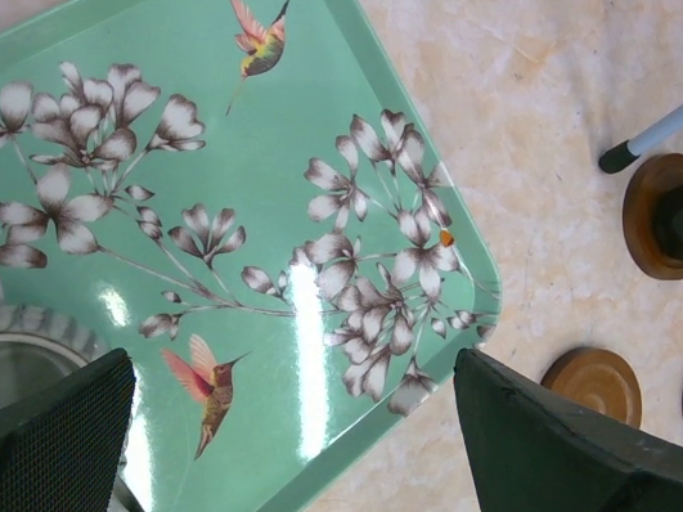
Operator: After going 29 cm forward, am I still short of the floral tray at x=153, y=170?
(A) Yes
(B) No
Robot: B
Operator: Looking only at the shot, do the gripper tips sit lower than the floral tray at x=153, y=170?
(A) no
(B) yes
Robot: B
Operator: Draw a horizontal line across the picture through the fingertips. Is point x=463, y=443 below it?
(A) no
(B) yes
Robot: B
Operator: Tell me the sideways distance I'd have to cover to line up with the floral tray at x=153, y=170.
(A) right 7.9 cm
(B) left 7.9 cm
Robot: B
